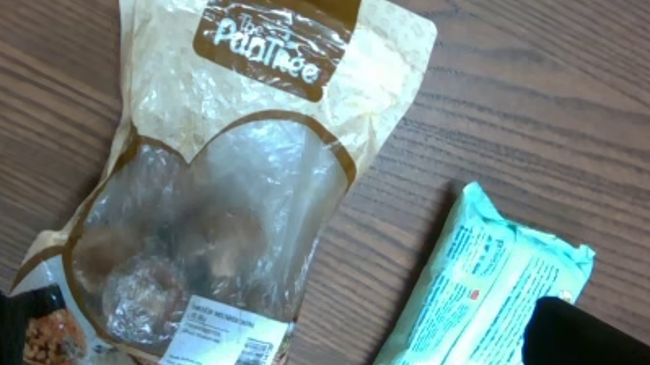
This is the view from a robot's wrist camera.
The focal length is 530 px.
(1) Tool tip moves 4 in along its heading. Still short of the brown snack bag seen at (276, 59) afterwards?
Solution: Yes
